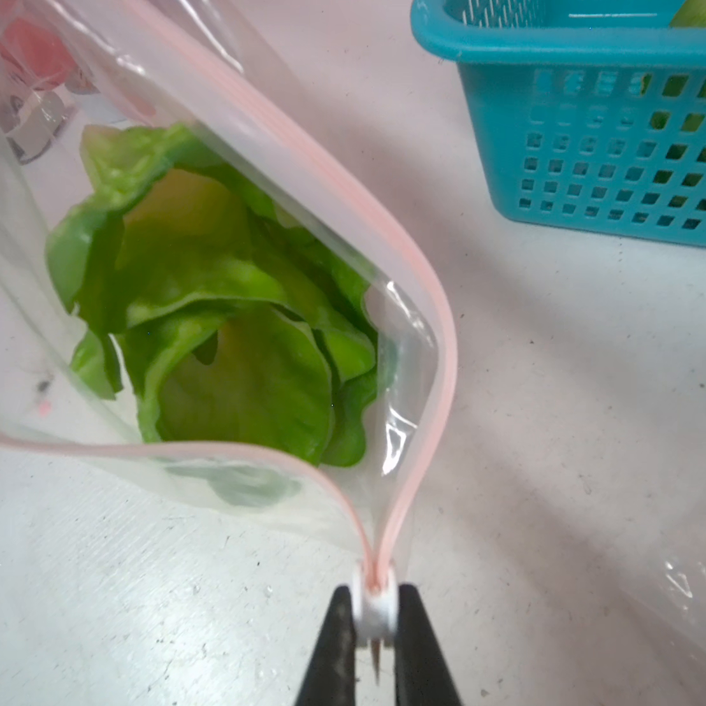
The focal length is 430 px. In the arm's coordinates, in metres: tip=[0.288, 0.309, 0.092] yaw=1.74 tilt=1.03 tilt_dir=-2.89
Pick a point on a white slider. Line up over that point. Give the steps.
White slider: at (373, 603)
Spot straight below the gripper: (373, 610)
Gap right in the picture ≈ 0.002 m
Gap up in the picture ≈ 0.000 m
Picture right, in the arm's axes = (cos(yaw), sin(yaw)) = (cos(1.74), sin(1.74)) = (-0.168, 0.986)
Picture up, in the arm's axes = (-sin(yaw), cos(yaw)) = (-0.986, -0.168)
Move = gap right * picture right + gap up * picture up = 0.002 * (-0.168, 0.986) + 0.000 * (-0.986, -0.168) = (0.000, 0.002) m
Goal = tip + move = (0.288, 0.309) + (0.000, 0.002) = (0.288, 0.311) m
Distance to move = sqrt(0.000^2 + 0.002^2) = 0.002 m
Already lined up (within 0.02 m)? 0.002 < 0.02, so yes
